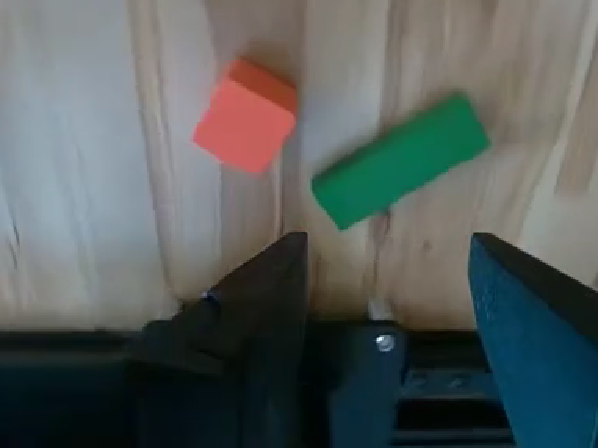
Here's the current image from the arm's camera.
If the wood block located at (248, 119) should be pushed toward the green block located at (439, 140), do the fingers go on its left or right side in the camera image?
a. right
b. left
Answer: b
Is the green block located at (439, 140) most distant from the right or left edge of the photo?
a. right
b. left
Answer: b
